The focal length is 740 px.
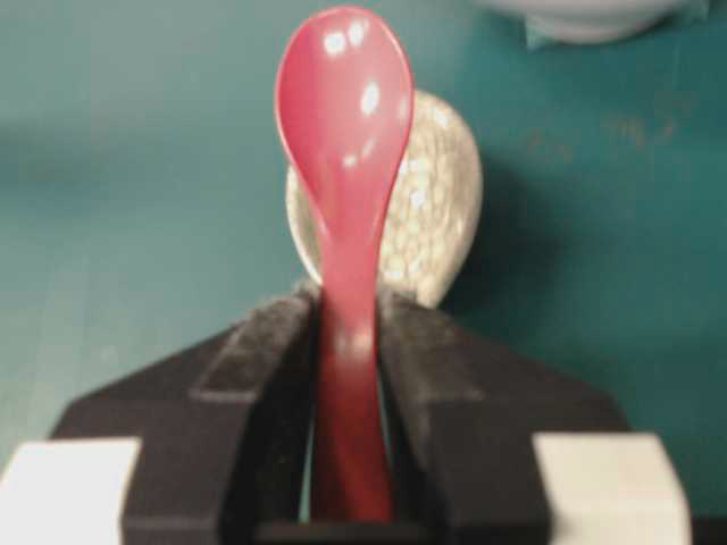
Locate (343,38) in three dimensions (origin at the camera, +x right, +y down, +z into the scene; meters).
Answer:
(-0.003, -0.051, 0.154)

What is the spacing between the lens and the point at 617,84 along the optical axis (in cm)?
25.3

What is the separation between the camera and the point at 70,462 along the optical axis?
7.8 cm

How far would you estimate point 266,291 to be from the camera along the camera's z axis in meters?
0.244

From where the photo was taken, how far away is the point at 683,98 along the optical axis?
0.801 feet

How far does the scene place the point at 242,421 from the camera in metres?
0.087

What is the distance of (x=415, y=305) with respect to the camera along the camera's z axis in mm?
144

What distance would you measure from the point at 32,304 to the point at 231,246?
0.246 ft

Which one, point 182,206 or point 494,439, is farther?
point 182,206

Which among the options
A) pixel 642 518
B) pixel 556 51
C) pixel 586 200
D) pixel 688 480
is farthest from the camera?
pixel 556 51

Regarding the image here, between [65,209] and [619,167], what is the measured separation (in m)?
0.200

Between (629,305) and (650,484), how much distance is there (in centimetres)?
14.5

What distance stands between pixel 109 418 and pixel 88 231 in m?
0.204

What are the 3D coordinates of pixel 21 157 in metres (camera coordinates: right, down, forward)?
(-0.137, -0.051, 0.299)

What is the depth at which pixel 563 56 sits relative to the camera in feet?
0.866

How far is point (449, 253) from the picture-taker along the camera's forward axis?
0.696ft

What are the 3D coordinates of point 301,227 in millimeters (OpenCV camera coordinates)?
(-17, -17, 223)

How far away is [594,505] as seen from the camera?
0.077 meters

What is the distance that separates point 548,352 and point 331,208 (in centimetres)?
9.3

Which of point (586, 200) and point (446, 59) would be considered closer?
point (586, 200)

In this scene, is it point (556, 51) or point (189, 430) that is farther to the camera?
point (556, 51)

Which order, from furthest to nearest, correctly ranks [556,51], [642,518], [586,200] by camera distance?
[556,51] → [586,200] → [642,518]
